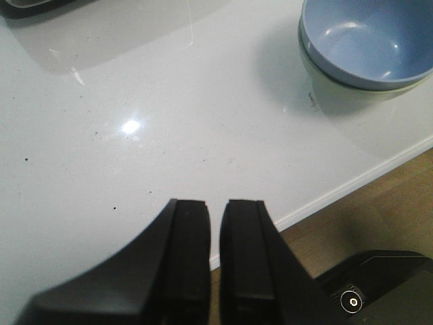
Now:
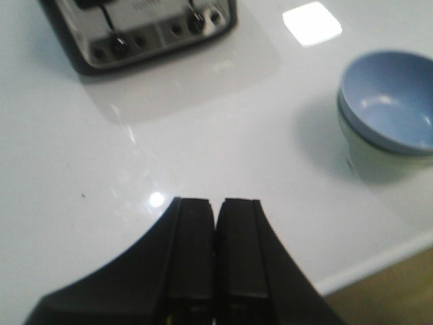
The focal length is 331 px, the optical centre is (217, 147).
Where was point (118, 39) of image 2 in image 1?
out of view
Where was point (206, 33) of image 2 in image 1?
out of view
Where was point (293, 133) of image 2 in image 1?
[253, 69]
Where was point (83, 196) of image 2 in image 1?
[33, 158]
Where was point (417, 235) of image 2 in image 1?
[378, 167]
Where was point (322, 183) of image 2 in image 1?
[284, 121]
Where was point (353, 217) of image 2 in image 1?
[316, 155]
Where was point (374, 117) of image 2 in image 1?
[338, 44]
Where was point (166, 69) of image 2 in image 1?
[107, 1]
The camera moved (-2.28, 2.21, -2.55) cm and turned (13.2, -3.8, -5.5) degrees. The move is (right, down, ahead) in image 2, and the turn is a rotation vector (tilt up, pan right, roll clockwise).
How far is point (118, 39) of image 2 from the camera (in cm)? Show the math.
In image 1: out of view, so can't triangulate
Depth: about 46.0 cm
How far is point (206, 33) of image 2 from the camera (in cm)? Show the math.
In image 1: out of view, so can't triangulate
Depth: about 49.4 cm
